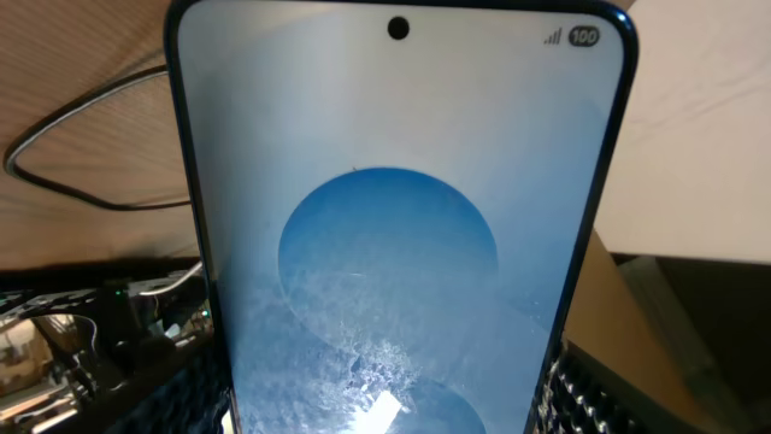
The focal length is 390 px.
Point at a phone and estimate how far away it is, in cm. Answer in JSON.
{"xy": [400, 124], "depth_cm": 6.8}
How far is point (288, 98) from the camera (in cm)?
6.7
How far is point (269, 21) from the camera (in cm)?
6.3
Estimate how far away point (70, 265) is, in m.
0.430
